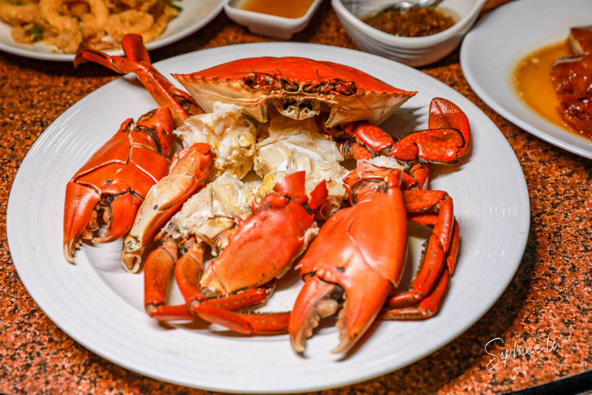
Lengthwise, the red crab shell comes in at around 17.3 cm.
Between the large crab claw @ (x=372, y=257) and the red crab shell, the one closer to the camera is the large crab claw.
Judging from the image, the steamed crab is about 27.8 cm long.
The distance from the camera to the steamed crab is 43.4 cm.
